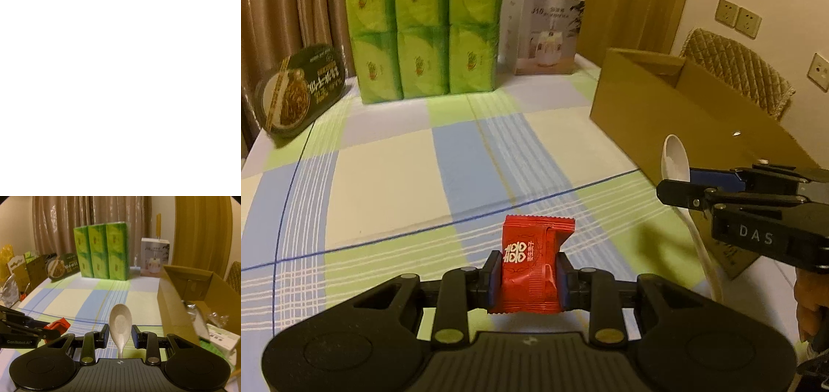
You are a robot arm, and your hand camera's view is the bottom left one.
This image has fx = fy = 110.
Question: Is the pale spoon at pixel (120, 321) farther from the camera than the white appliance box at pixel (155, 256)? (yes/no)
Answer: no

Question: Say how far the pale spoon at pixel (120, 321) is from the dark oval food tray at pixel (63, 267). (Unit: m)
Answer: Around 0.544 metres, point to point.

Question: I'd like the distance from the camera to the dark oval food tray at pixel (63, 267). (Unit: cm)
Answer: 54.7 centimetres from the camera.

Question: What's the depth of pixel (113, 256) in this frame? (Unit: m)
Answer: That's 0.457 metres.

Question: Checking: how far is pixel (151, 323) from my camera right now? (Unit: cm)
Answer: 30.1 centimetres, roughly.

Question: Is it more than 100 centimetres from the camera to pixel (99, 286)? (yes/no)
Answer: no

